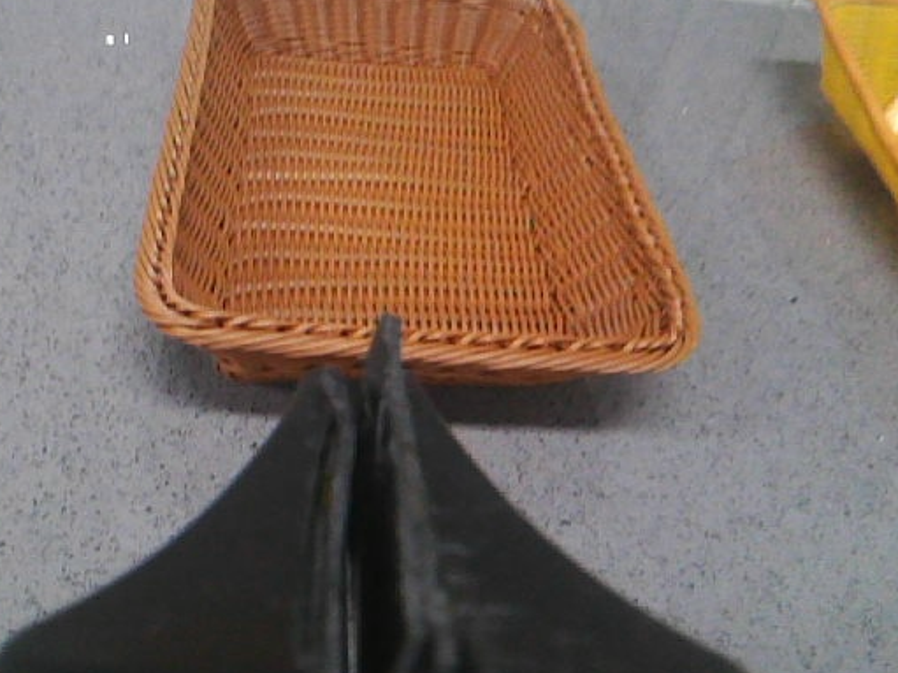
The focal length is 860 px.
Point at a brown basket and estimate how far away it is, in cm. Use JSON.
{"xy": [392, 139], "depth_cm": 53.7}
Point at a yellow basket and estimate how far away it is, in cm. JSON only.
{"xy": [877, 28], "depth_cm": 63.9}
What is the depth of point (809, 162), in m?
0.60
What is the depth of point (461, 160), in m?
0.53
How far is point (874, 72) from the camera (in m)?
0.66
